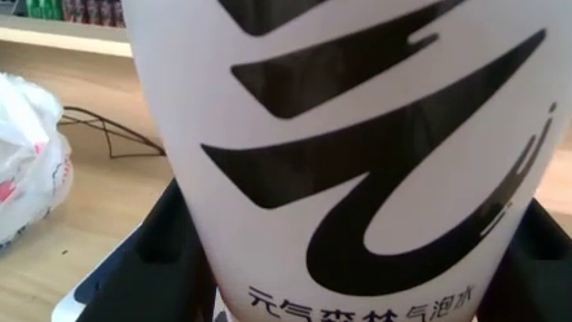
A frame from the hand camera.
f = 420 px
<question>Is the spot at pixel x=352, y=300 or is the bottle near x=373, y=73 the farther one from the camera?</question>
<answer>The spot at pixel x=352, y=300.</answer>
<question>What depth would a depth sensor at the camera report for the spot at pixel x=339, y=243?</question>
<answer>Approx. 64 mm.</answer>
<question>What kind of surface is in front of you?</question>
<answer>It is a light wood-coloured surface.</answer>
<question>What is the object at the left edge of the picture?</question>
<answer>A white plastic bag</answer>
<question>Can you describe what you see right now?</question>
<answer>A white cup-like container with bold black markings and Chinese writing fills most of the view, with a crumpled plastic bag to its left and a row of drinks on a shelf behind.</answer>
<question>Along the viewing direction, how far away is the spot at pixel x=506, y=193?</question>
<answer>Approx. 63 mm.</answer>
